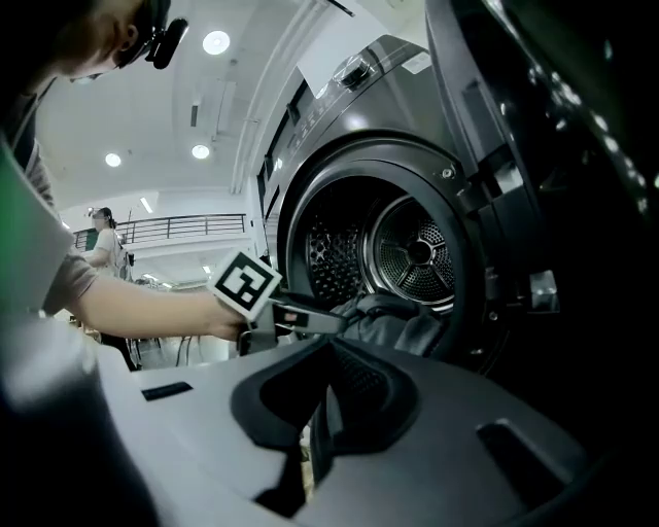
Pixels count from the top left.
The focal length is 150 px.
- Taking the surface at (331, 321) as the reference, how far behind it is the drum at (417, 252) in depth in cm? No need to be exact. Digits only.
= 37
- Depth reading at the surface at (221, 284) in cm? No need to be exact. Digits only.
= 15
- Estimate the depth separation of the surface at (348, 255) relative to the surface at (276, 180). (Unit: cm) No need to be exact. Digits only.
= 26
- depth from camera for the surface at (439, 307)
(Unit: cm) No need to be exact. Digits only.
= 52
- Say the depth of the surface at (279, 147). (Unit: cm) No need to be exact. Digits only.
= 341
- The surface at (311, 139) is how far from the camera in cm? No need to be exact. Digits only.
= 24
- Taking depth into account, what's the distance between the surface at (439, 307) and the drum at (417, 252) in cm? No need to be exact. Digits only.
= 23
